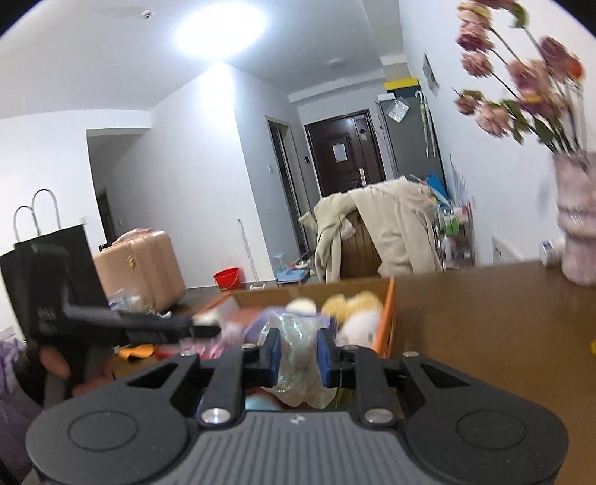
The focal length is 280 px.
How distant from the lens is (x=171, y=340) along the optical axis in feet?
0.682

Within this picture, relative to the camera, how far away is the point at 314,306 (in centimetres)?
48.5

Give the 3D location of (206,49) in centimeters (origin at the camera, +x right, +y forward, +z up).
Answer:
(-94.2, 203.7, 224.6)

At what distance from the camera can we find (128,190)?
3.480m

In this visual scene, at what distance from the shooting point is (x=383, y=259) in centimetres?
107.6

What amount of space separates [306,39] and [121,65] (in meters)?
1.987

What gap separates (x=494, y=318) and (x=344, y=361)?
37.0 centimetres

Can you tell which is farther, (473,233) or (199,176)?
(199,176)

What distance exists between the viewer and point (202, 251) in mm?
3322

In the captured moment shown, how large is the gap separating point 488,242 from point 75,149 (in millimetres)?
3737

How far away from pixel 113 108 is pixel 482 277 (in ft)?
12.720

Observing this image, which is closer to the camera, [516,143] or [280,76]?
[516,143]

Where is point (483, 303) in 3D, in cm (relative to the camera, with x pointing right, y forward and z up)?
(30.9, 39.0, -5.6)

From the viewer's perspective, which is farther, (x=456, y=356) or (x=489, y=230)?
(x=489, y=230)

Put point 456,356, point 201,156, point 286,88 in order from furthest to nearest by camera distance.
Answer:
point 286,88 > point 201,156 > point 456,356

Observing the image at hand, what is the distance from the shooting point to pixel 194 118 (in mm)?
2750

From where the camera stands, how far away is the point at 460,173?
1.707 m

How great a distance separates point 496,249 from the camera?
1123 mm

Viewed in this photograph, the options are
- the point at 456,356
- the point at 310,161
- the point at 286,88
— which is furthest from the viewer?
the point at 310,161

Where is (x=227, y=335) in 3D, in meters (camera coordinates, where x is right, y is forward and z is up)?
(-0.108, 0.399, -0.097)

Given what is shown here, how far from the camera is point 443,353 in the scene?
0.316 meters

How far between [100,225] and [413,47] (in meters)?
3.630

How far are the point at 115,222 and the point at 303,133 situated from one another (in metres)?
3.556
